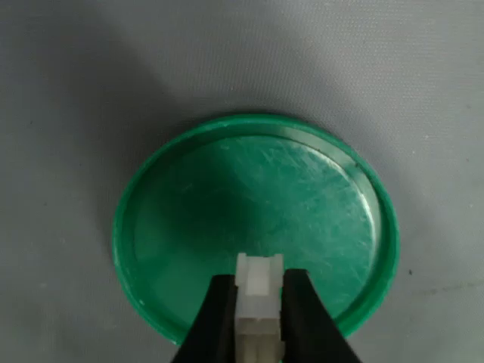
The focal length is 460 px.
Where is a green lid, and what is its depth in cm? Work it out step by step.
Pixel: (303, 203)
Edge pixels: (113, 233), (396, 221)
Size in the image = √((396 − 113)² + (233 − 221)²) = 283 px
Physical size ≈ 8.6 cm
Depth = focal length × physical size / size in the image = 460 × 8.6 / 283 = 14.0 cm
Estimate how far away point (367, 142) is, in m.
0.133
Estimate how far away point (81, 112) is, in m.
0.133
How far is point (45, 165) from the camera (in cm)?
13.8
